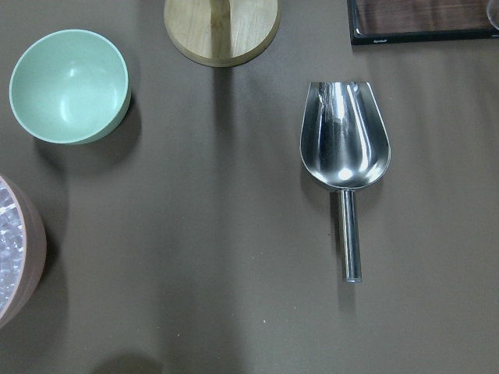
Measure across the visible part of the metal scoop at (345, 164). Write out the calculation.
Real span ~ 22.8 cm
Opposite edges: (345, 82), (345, 280)
Span in the image = 280 - 82 = 198 px
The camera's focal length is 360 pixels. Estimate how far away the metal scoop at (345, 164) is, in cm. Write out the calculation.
Distance from the camera = focal length * real span / span in the image = 360 * 22.8 / 198 = 41.5 cm
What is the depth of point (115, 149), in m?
0.444
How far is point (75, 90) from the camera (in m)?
0.451
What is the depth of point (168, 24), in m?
0.459
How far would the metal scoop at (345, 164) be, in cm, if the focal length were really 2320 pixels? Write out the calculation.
Distance from the camera = focal length * real span / span in the image = 2320 * 22.8 / 198 = 267.2 cm
